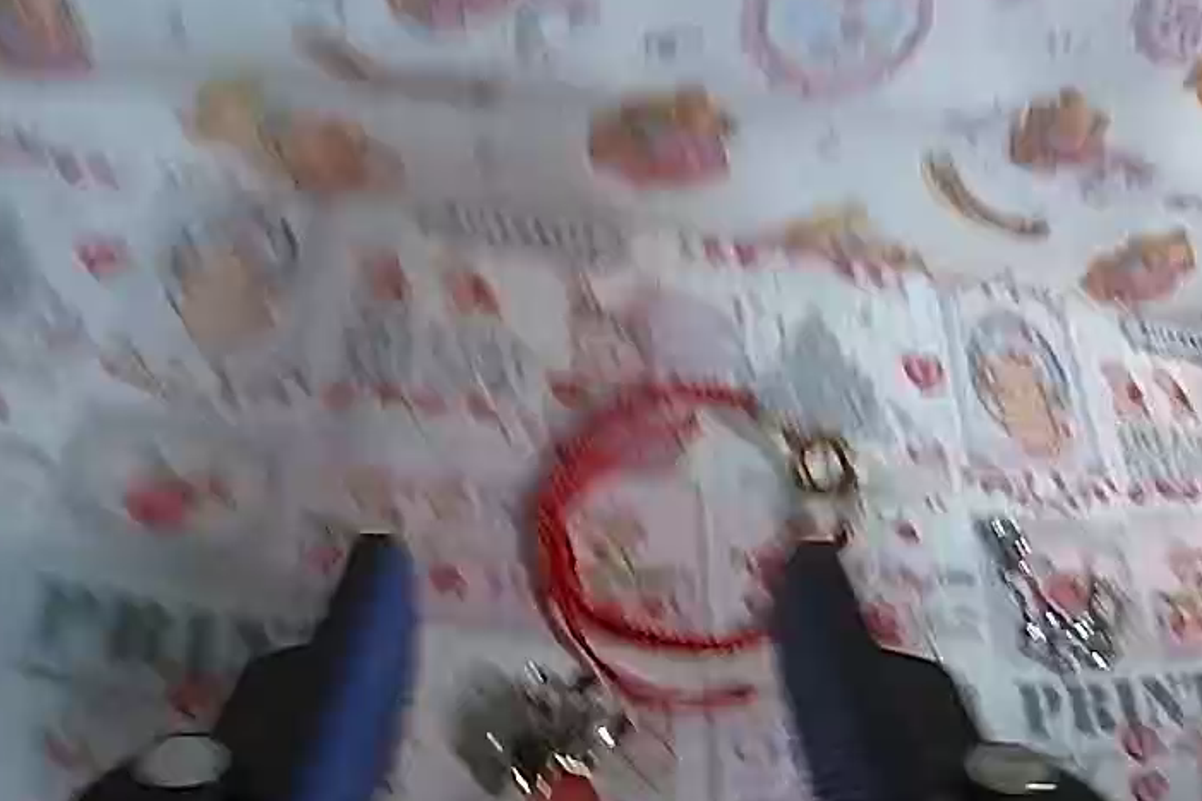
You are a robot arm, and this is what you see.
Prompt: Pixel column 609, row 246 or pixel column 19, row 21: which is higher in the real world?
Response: pixel column 19, row 21

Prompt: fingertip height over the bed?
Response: 41 mm

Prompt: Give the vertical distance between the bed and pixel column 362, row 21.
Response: 44 mm

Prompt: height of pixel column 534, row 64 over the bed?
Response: 39 mm

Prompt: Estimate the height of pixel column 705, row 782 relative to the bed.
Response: 0 mm

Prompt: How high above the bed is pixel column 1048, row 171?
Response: 36 mm

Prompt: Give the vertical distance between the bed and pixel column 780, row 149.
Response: 25 mm

